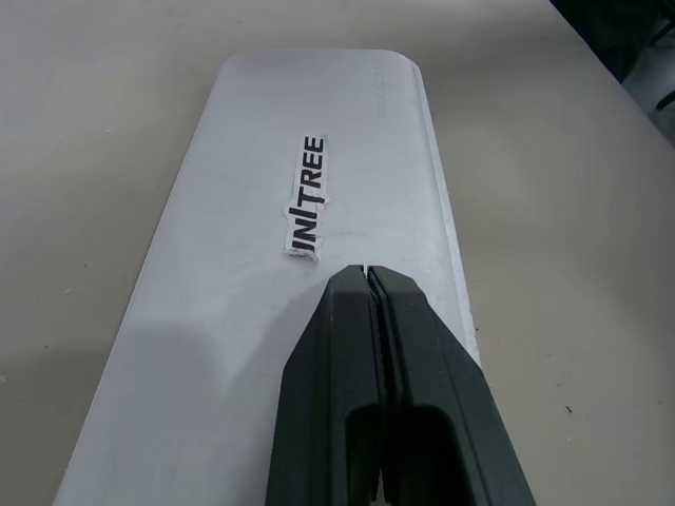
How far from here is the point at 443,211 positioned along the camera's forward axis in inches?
5.27

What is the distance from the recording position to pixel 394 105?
170mm

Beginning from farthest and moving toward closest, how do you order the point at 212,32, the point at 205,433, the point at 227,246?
the point at 212,32, the point at 227,246, the point at 205,433

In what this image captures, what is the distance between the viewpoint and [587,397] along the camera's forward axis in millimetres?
113

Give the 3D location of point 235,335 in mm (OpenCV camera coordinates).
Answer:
(-25, 20, 102)

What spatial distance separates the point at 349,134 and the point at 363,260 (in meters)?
0.06

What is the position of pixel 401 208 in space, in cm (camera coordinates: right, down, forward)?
(2.0, -1.4, 12.9)

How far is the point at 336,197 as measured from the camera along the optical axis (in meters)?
0.13

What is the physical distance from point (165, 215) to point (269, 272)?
1.71 inches

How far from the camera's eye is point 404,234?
12.2 cm

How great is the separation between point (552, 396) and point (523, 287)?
0.03 m

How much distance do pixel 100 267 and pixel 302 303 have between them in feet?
0.22

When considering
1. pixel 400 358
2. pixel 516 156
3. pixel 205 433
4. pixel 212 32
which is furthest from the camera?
pixel 212 32

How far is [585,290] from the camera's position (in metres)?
0.14

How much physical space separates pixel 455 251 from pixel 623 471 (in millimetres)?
69

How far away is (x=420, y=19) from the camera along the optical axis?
0.26m

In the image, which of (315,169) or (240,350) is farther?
(315,169)

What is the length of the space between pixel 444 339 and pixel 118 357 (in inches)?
3.37

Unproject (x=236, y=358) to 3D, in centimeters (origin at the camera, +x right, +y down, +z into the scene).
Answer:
(-2.4, 2.5, 9.8)

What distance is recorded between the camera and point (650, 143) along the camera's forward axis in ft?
0.64

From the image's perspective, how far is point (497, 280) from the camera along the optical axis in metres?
0.13

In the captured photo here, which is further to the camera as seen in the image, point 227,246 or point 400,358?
point 227,246

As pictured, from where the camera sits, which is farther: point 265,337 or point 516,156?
point 516,156
